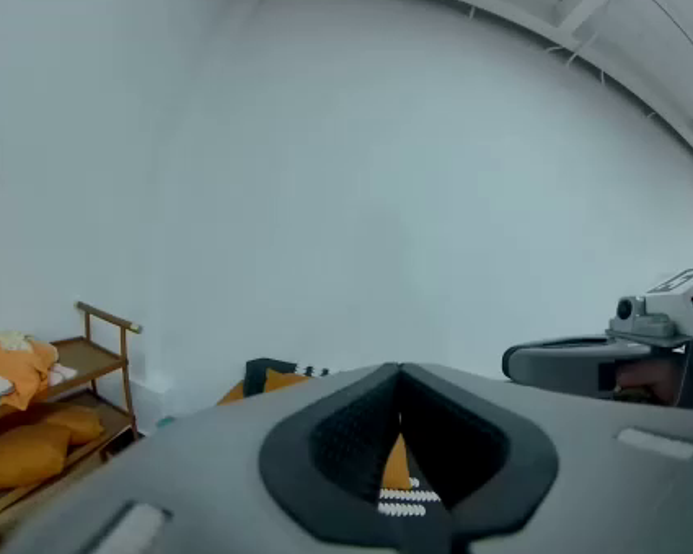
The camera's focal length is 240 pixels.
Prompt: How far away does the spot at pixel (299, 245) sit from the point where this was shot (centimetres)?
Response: 109.3 centimetres

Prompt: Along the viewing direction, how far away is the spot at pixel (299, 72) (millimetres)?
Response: 1088 millimetres

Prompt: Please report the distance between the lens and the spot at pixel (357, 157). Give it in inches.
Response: 43.1 inches

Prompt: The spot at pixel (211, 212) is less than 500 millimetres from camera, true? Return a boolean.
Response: false

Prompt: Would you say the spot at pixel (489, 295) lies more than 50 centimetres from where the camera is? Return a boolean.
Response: true

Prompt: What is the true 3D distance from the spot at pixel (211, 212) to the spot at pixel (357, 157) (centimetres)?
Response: 73.3 centimetres

